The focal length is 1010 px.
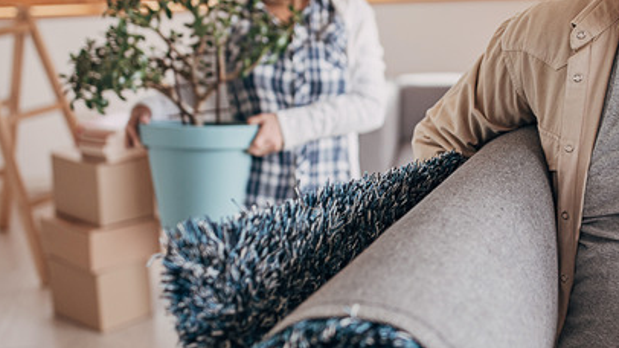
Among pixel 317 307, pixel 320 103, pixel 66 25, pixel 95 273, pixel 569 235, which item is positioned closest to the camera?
pixel 317 307

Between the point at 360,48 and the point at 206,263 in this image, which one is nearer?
the point at 206,263

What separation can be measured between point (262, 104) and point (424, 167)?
163 centimetres

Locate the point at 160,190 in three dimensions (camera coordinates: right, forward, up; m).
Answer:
(-0.36, 2.50, -0.04)

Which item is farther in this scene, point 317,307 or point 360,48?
point 360,48

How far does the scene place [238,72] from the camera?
8.64ft

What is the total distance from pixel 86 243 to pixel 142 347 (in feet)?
1.38

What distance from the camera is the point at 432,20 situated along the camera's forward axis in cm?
558

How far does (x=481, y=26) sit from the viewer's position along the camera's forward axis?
221 inches

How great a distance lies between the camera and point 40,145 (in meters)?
5.67

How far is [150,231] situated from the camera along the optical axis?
12.6ft

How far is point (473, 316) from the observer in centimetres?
75

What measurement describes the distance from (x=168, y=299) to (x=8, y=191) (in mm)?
4361

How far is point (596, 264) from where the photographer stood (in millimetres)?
1224

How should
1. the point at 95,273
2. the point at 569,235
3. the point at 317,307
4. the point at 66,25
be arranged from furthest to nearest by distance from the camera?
the point at 66,25
the point at 95,273
the point at 569,235
the point at 317,307

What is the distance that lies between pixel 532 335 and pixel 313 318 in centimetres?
21

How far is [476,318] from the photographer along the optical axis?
747mm

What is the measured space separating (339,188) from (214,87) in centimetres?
168

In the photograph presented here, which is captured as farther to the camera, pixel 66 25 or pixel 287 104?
pixel 66 25

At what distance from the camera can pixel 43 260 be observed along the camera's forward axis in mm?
4415

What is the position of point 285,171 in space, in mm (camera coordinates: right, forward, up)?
(-58, 2576, 6)

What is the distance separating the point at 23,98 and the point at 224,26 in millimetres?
3301

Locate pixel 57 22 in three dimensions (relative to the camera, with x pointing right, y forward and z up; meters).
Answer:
(-1.33, 5.54, 0.80)
